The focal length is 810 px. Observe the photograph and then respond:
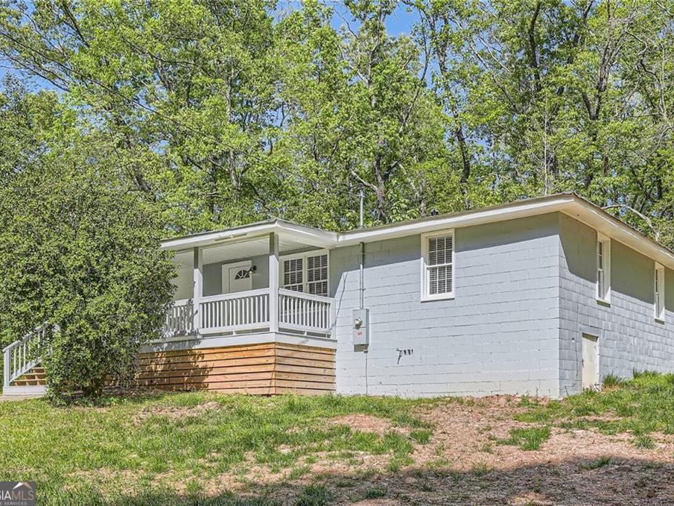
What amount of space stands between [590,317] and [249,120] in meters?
19.6

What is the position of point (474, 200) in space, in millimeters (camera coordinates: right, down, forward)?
(4900, -1864, 28931)

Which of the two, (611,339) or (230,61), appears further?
(230,61)

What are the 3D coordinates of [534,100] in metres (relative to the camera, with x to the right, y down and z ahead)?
(7.16, -5.54, 29.35)

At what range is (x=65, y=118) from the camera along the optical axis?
29014 mm

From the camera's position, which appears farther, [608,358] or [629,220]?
[629,220]

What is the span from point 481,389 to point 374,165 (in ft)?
53.7

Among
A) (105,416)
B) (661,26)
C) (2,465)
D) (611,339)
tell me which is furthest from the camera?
(661,26)

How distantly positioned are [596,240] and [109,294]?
937 cm

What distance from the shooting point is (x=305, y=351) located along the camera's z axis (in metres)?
16.6

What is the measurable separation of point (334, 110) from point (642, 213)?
41.9ft

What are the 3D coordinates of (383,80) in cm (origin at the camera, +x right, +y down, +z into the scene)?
(164, -614, 2880)

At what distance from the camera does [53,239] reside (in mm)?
15010

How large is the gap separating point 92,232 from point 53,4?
19225mm

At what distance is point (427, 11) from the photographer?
29.8m

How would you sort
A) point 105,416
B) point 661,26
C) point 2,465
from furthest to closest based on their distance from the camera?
point 661,26, point 105,416, point 2,465

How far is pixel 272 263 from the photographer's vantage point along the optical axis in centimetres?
1614

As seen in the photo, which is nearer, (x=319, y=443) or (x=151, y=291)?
(x=319, y=443)

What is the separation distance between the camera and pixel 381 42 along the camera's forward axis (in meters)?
29.9

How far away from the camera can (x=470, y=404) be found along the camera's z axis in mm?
13975

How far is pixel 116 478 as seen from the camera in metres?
9.66

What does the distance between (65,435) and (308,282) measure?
708cm

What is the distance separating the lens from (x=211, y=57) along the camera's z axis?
29849 mm
